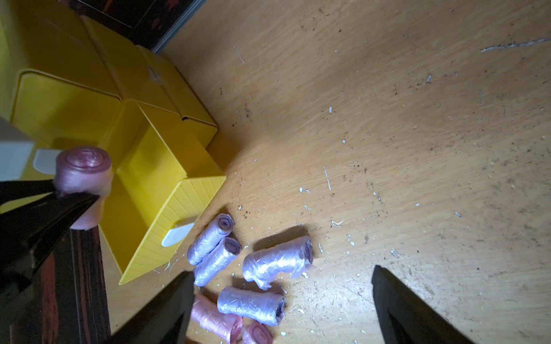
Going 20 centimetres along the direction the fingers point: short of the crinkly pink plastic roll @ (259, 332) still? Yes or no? No
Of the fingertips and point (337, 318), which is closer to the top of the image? The fingertips
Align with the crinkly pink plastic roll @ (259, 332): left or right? Left
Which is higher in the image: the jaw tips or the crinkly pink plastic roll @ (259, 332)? The jaw tips
